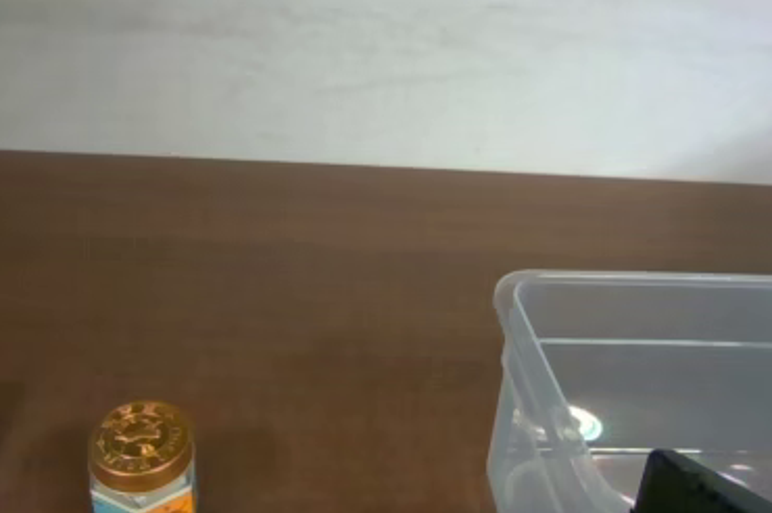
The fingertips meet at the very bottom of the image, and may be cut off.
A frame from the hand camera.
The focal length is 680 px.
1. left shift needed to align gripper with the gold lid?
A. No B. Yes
B
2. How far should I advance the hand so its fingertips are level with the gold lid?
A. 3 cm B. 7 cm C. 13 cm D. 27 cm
C
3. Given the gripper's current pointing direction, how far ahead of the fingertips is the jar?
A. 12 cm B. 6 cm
A
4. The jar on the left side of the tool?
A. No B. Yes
B
